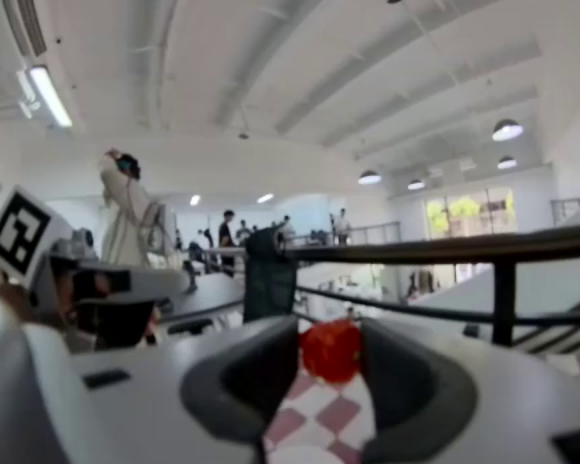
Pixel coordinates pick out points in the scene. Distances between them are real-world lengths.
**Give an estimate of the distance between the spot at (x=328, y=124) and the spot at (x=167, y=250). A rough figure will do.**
Approximately 470 cm.

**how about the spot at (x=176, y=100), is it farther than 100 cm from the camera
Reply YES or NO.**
YES

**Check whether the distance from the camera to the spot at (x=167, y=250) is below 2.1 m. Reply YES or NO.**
YES

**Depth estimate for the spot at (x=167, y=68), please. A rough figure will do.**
196 cm, roughly.

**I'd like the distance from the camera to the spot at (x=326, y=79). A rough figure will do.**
Around 305 cm.

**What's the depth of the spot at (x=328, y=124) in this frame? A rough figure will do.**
It's about 463 cm away.

